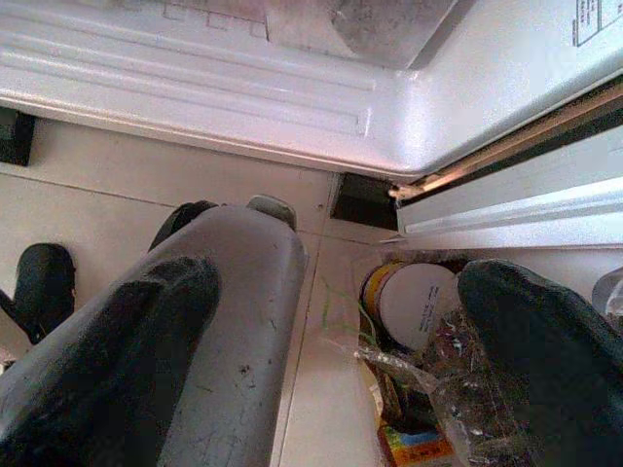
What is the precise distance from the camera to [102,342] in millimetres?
63

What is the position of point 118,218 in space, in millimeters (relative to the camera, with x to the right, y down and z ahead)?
(-282, -14, 578)

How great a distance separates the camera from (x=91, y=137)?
56.8 centimetres

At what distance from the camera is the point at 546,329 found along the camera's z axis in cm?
7.2

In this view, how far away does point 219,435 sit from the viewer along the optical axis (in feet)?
0.318

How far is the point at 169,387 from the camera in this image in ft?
0.247

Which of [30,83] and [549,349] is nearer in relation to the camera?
[549,349]

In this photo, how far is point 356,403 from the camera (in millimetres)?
613

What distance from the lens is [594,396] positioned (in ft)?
0.208

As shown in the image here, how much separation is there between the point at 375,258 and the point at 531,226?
378 millimetres

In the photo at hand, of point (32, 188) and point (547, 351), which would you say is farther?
point (32, 188)

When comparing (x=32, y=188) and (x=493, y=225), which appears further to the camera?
(x=32, y=188)

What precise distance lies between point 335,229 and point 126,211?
31.0 centimetres

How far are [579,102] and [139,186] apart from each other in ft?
1.763

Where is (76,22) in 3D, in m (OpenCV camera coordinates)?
(-0.264, -0.231, 0.446)

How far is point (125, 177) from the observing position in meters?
0.576

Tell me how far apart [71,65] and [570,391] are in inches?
21.62

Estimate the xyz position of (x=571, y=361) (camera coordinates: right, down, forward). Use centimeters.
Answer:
(4.4, 2.3, 6.7)

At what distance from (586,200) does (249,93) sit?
0.370 metres

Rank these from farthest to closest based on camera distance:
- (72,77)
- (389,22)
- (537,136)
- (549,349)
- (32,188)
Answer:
(32,188)
(72,77)
(389,22)
(537,136)
(549,349)

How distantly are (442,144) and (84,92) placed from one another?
415 mm

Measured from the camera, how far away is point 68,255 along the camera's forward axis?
572mm

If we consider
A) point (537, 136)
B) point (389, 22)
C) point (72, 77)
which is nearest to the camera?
point (537, 136)
